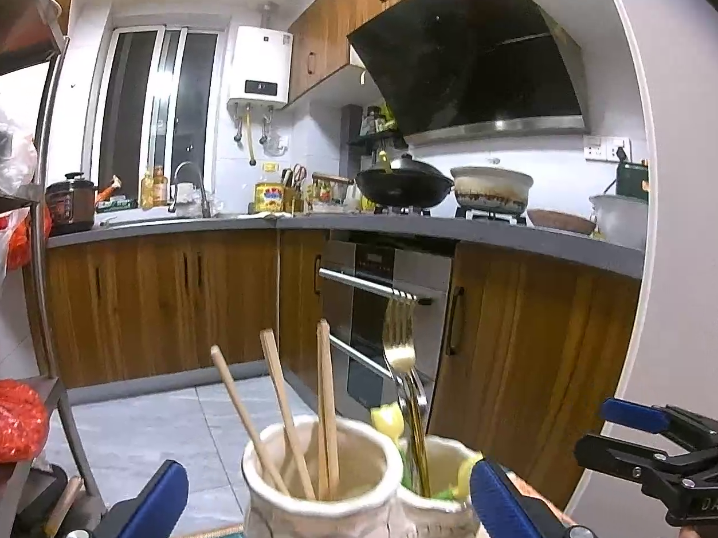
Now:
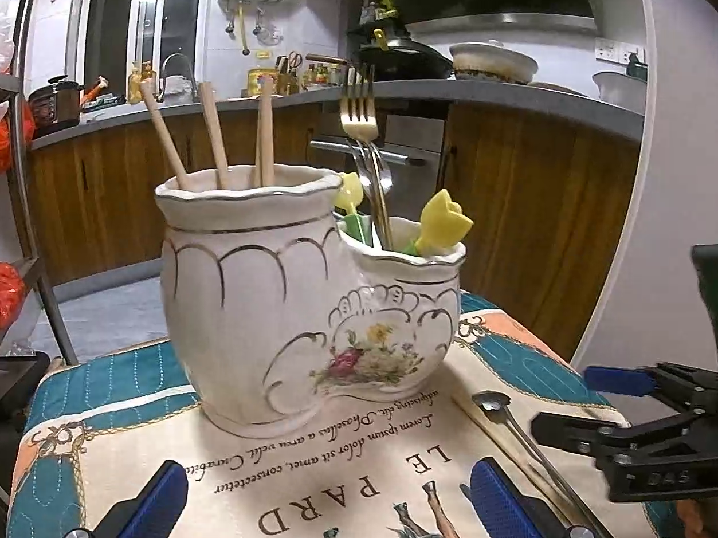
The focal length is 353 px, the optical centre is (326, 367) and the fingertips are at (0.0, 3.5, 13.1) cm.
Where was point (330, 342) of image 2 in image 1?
out of view
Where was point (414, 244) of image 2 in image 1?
[451, 491]
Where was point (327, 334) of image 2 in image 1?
out of view
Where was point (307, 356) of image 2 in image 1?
out of view
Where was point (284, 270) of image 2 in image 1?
out of view
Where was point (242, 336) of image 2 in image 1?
out of view
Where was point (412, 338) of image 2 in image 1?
out of view
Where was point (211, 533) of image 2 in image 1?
out of view
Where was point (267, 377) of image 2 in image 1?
out of view
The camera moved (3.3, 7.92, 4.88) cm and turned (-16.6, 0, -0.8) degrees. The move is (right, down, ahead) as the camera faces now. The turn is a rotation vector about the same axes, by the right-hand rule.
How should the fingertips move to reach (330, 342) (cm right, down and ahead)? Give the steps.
Same point in image 1: out of view, so can't triangulate
Depth ≈ 16.2 cm
Right of the camera = (x - centre x) × depth / focal length = (330 - 326) × 16.2 / 353 = 0.2 cm
Down from the camera = (y - centre y) × depth / focal length = (342 - 367) × 16.2 / 353 = -1.1 cm
From the fingertips = (right, down, depth) - fingertips = (0.2, -1.1, 16.2) - (0.0, 3.5, 13.1) = (0.2, -4.6, 3.1) cm
Between the fingers? no
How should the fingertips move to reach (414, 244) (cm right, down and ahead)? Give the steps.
Same point in image 1: (451, 491)
Lens distortion: too large to triangulate
Depth ≈ 16.3 cm
Right of the camera ≈ 4.3 cm
Down from the camera ≈ -6.1 cm
From the fingertips = (right, down, depth) - fingertips = (4.3, -6.1, 16.3) - (0.0, 3.5, 13.1) = (4.3, -9.6, 3.2) cm
Between the fingers? no
